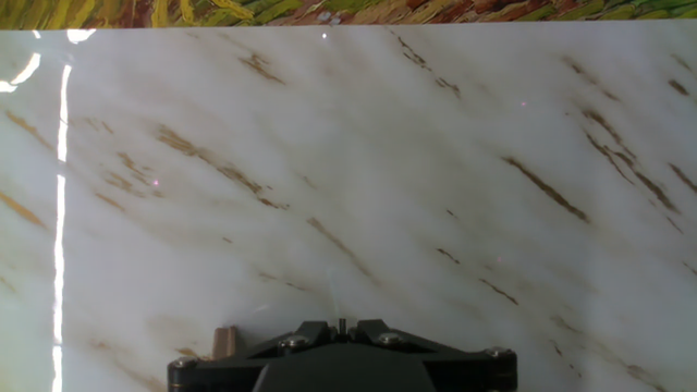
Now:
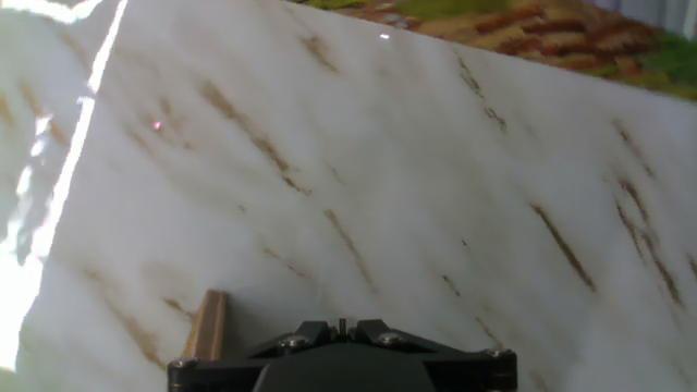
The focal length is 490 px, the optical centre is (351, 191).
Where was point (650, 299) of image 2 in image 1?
[645, 219]
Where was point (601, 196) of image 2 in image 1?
[570, 132]
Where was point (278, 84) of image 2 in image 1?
[229, 110]
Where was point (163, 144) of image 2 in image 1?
[135, 198]
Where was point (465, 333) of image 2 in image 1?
[476, 301]
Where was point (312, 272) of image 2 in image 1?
[312, 283]
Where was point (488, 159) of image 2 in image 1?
[451, 127]
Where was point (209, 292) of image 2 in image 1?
[217, 330]
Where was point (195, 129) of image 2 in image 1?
[161, 175]
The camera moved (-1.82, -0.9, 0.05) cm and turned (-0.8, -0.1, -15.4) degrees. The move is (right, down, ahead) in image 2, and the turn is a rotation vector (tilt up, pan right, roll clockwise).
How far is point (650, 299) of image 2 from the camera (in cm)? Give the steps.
Same point in image 1: (645, 219)
Lens distortion: small
Corrected for the turn = (645, 219) rotated by (0.8, 0.1, 15.4) degrees = (629, 289)
Disparity in x = 629 - 650 = -21 px
Pixels from centre = 629 - 351 = 278 px
Depth = (focal length · move right - pixels from centre · move ahead) / disparity = (490 · (-1.82) - 278 · 0.05) / (-21) = (-891.8 - 13.9) / (-21) = -905.7 / (-21) = 43.1 cm
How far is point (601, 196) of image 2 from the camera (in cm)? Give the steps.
Same point in image 1: (570, 132)
Lens distortion: small
Corrected for the turn = (570, 132) rotated by (0.8, 0.1, 15.4) degrees = (580, 186)
Disparity in x = 580 - 601 = -21 px
Pixels from centre = 580 - 351 = 229 px
Depth = (focal length · move right - pixels from centre · move ahead) / disparity = (490 · (-1.82) - 229 · 0.05) / (-21) = (-891.8 - 11.45) / (-21) = -903.25 / (-21) = 43.0 cm
